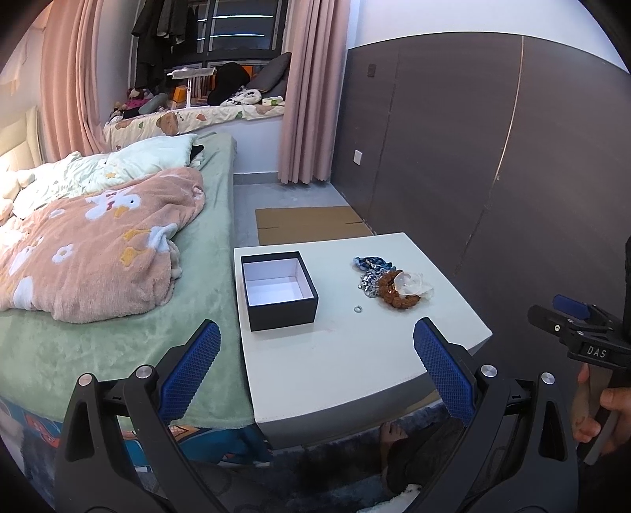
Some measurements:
Query: Need depth of the surface at [289, 167] from the camera. I need it in m.
Result: roughly 1.794m
Query: delta depth the surface at [352, 61] vs the surface at [394, 313]? I need it in m.
Result: roughly 0.970m
Query: Tell me the distance from the viewpoint to the surface at [346, 185]. I need it in m.
Result: roughly 1.799m
Query: Check: the surface at [272, 401] nearer than 0.1m to camera?
Result: no
Query: The surface at [400, 68] and the surface at [246, 356]: which of them is farther from the lens?
Result: the surface at [400, 68]
Query: how far between the surface at [352, 61] and the surface at [272, 401]
I need it in m.
Result: roughly 2.011m
